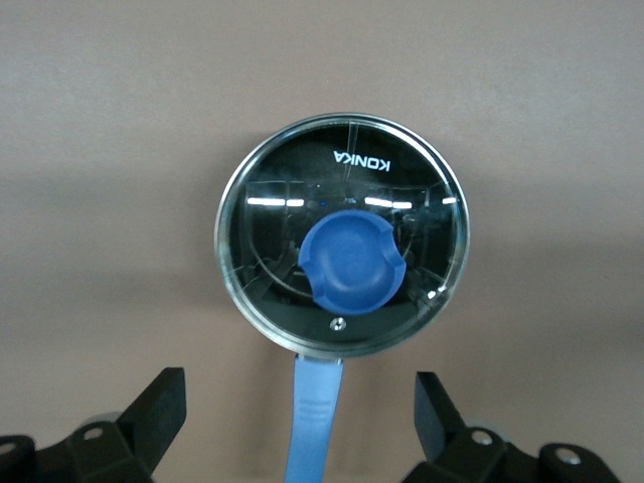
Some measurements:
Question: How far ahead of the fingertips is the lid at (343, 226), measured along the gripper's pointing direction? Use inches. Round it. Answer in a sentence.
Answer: The remaining forward travel before the fingers are even with the lid at (343, 226) is 2 inches.

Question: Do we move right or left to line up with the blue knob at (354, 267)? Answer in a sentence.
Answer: Horizontally, the blue knob at (354, 267) is offset from the gripper to the right.

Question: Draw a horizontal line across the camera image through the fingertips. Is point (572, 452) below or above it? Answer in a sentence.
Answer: In the camera image, point (572, 452) is below the fingertips.

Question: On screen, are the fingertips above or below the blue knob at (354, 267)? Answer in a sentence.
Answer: In the photo, the fingertips are below the blue knob at (354, 267).

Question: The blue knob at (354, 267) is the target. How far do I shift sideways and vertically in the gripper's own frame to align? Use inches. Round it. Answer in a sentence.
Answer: The alignment correction needed for the blue knob at (354, 267) in the gripper frame is 1 inch to the right and 2 inches up.

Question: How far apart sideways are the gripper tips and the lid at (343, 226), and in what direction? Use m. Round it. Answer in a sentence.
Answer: The arm's lateral step to align the jaws with the lid at (343, 226) is 0.02 meters to the right.

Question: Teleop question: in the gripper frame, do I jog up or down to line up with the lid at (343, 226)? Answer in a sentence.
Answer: To aim directly at the lid at (343, 226), the end effector must shift, in its own frame, up.

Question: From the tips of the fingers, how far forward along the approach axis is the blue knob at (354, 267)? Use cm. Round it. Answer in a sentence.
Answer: Only counting the approach direction, the blue knob at (354, 267) is forward of the fingertip plane by 6 centimeters.

